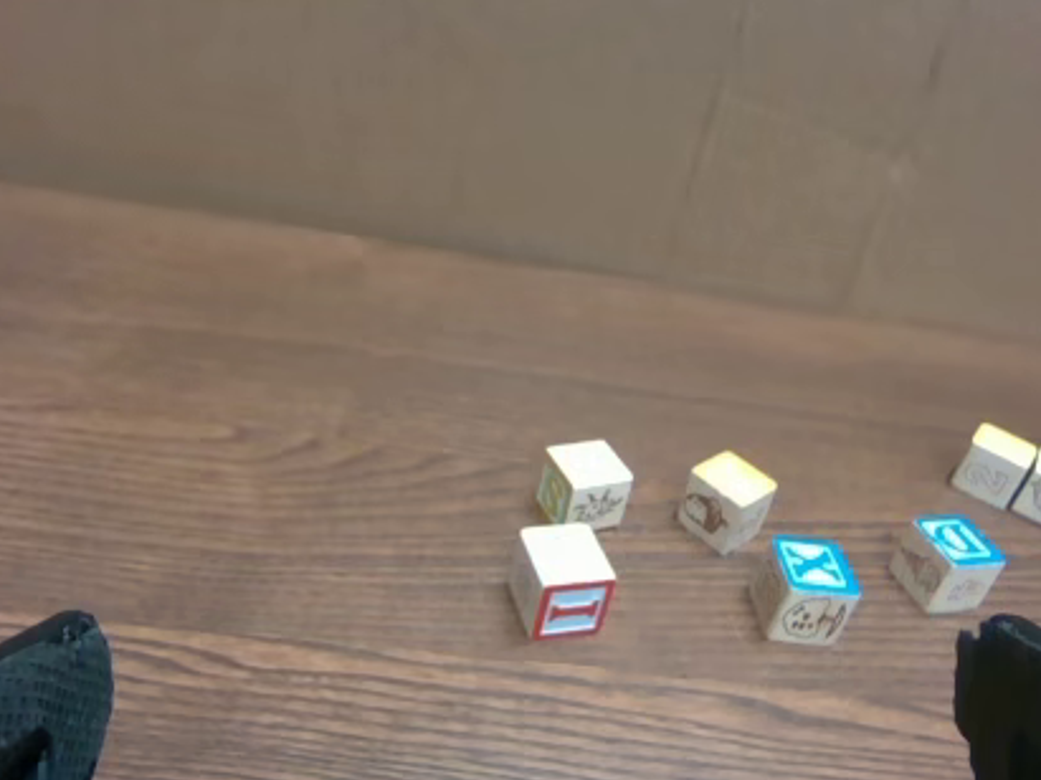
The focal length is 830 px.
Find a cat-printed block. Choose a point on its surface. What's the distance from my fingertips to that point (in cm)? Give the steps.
Where the fingertips would meet: pixel (519, 660), depth ≈ 9.5 cm
Cat-printed block: pixel (804, 586), depth ≈ 32.2 cm
Ahead = object depth − fingertip depth = 32.2 − 9.5 = 22.7 cm
Right of the fingertips ≈ 10.9 cm
Down from the fingertips ≈ 5.1 cm
Distance = √(ahead² + right² + down²) = √(22.7² + 10.9² + 5.1²) = 25.7 cm
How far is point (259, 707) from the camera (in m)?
0.269
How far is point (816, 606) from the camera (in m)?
0.325
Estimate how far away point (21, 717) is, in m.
0.071
